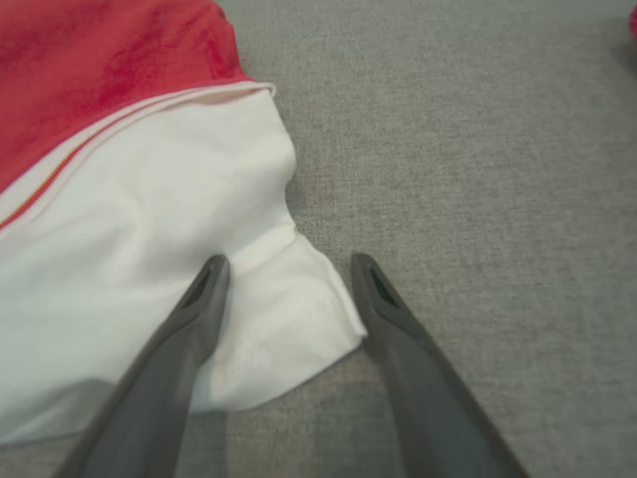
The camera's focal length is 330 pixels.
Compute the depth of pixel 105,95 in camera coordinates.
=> 10.8 cm
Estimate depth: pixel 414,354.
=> 7.5 cm
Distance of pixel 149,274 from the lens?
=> 8.5 cm
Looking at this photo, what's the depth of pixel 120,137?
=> 9.6 cm
